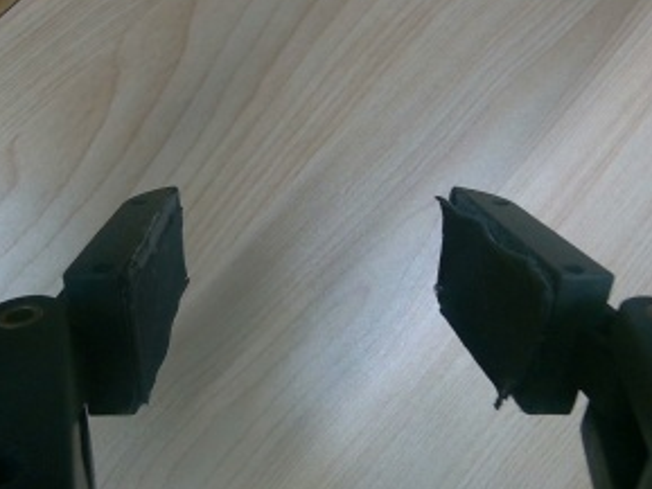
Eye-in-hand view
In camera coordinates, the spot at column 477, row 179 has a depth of 19.9 centimetres.
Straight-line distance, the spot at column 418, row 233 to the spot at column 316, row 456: 9.0 centimetres.
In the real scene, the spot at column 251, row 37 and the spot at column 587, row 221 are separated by 15.3 centimetres, point to point.
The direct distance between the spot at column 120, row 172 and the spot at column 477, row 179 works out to 13.7 centimetres.
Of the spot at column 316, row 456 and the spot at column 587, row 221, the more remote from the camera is the spot at column 587, row 221.
